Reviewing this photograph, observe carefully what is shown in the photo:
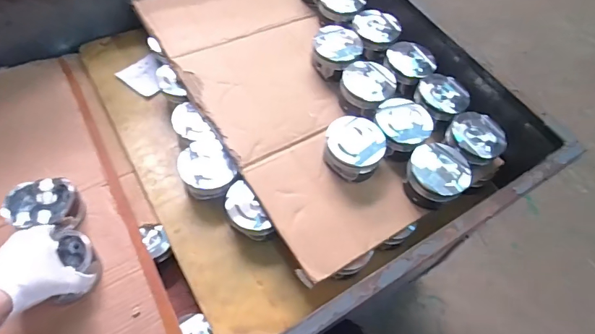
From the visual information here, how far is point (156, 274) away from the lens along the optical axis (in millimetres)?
589

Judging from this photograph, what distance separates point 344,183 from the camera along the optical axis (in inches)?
23.62

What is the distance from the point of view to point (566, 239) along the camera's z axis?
121.0 centimetres

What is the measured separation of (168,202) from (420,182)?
1.242 feet

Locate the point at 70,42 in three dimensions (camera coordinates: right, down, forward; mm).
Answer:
(-435, -240, 797)

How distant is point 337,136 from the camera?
58.2cm

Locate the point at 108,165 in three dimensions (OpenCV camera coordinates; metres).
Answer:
(-0.299, -0.002, 0.664)

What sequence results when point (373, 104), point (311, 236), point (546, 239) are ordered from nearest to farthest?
1. point (311, 236)
2. point (373, 104)
3. point (546, 239)

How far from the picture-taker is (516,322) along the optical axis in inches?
40.98

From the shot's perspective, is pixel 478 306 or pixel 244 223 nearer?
pixel 244 223

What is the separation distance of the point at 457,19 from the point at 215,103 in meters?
1.492

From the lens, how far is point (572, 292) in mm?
1133

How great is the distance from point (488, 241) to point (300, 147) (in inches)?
33.80

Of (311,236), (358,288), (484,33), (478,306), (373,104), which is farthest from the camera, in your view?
(484,33)

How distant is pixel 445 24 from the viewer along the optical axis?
1.760 m

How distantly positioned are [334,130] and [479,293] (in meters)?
0.750

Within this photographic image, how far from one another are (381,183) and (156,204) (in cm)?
34.5

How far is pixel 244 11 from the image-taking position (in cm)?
77.8

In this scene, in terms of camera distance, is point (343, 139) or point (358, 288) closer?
point (358, 288)

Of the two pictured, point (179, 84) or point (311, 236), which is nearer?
point (311, 236)

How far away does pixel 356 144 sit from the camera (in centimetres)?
58.0

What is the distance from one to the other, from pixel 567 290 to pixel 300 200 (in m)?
1.003

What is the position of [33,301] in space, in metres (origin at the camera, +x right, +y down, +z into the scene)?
(-0.274, 0.139, 0.443)
